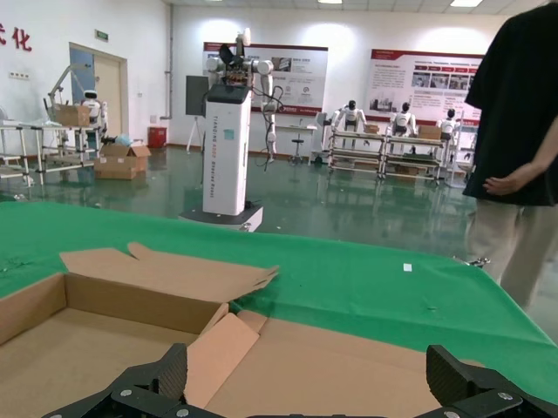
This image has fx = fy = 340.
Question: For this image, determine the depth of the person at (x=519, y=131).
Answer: The z-distance from the camera to the person at (x=519, y=131) is 1.2 m.

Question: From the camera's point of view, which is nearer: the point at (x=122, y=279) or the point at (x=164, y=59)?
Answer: Looking at the point at (x=122, y=279) and the point at (x=164, y=59), the camera sits closer to the point at (x=122, y=279).

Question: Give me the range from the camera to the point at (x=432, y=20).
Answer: Judging by eye, the point at (x=432, y=20) is 5.9 m from the camera.

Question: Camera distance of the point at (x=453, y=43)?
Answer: The point at (x=453, y=43) is at a depth of 5.9 m.

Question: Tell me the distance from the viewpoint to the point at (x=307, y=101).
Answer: The distance between the lens and the point at (x=307, y=101) is 6.5 m.

